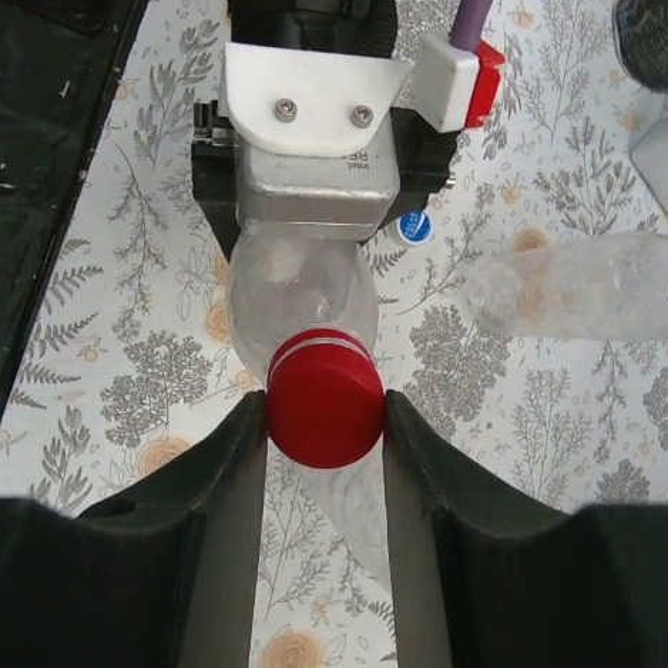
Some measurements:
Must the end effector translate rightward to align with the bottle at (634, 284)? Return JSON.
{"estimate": true}
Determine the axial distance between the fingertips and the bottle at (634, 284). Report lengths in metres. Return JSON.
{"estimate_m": 0.128}
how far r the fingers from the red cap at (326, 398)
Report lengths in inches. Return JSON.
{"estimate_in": 0.4}
